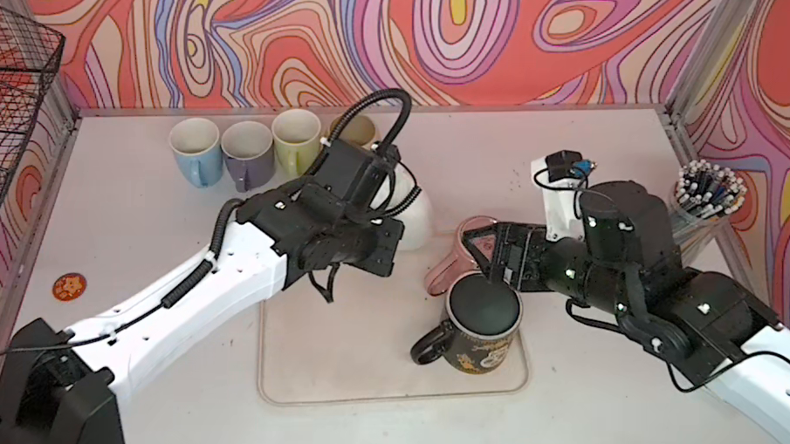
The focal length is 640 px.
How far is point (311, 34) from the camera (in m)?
1.148
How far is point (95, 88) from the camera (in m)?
1.228
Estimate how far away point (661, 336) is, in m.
0.510
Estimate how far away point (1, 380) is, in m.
0.459
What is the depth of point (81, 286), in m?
0.985
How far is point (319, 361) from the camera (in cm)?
91.1
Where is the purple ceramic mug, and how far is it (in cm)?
(249, 155), 106.0 cm
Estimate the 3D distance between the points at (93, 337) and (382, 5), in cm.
80.2
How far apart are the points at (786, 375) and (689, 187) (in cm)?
46.6
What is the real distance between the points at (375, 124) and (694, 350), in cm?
68.3
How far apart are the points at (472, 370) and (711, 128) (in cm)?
68.1
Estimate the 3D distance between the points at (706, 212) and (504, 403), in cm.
38.5
